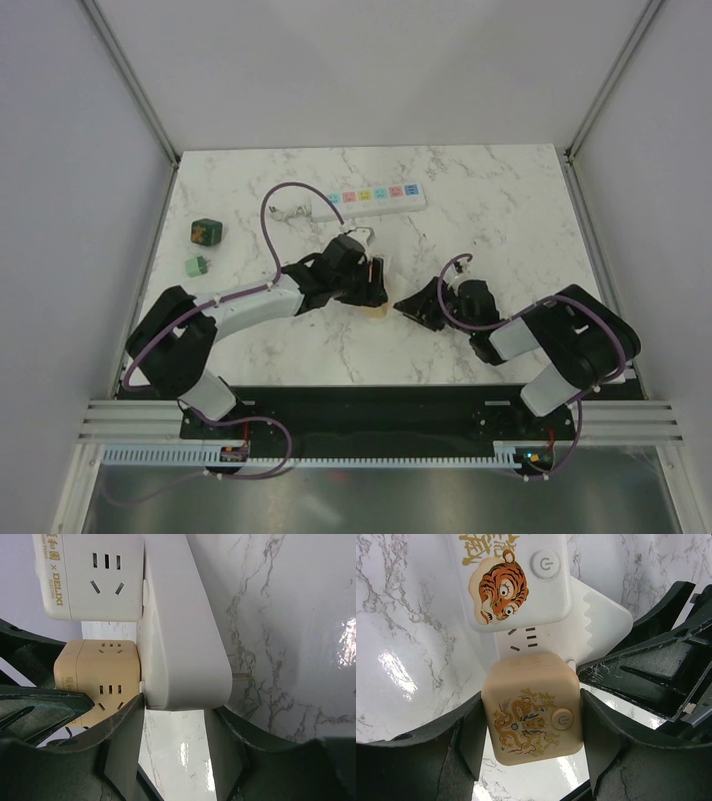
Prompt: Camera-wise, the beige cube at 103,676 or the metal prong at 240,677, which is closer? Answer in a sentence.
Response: Weighing the beige cube at 103,676 against the metal prong at 240,677 for camera distance, the nearer is the metal prong.

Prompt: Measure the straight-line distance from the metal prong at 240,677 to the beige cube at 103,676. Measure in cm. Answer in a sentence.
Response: The metal prong at 240,677 and the beige cube at 103,676 are 9.6 centimetres apart.

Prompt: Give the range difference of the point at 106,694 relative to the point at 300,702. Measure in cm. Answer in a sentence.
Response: Relative to the camera, the point at 106,694 is deeper than the point at 300,702 by 6.2 centimetres.

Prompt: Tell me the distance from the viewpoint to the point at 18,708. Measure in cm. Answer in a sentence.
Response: The range from the camera to the point at 18,708 is 13.8 centimetres.

